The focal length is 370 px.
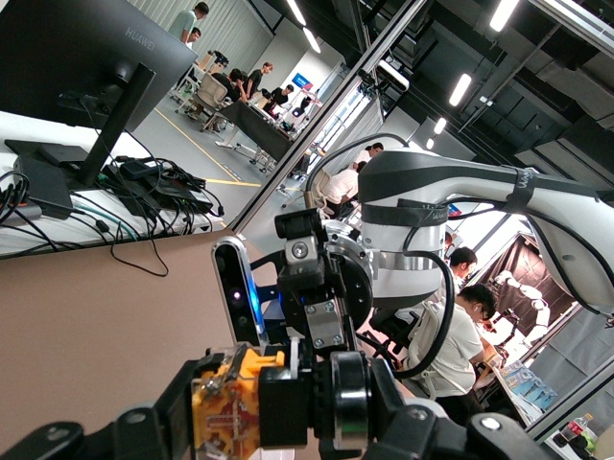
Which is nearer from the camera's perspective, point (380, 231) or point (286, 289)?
point (286, 289)

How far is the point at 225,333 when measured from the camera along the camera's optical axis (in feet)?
2.677

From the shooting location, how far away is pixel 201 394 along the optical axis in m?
0.131

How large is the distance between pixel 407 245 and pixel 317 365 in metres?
0.275

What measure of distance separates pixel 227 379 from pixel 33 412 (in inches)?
17.89

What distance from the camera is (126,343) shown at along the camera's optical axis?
1.999ft

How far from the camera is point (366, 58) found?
1.145 metres

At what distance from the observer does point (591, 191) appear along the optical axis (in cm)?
39.6

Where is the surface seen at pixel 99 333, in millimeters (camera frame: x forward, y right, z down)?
(590, -337, 160)

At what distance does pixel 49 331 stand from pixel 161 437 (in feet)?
1.822

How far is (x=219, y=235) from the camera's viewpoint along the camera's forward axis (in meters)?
1.220

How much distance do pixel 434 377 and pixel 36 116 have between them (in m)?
2.317

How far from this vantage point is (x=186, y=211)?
44.23 inches

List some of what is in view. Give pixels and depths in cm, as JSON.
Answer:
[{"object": "switch", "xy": [235, 407], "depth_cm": 13.0}]

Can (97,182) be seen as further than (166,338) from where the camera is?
Yes

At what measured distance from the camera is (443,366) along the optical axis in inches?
89.85

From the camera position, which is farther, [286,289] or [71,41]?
[71,41]

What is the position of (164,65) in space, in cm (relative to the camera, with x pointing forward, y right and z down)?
(98.2, -38.7, -44.9)
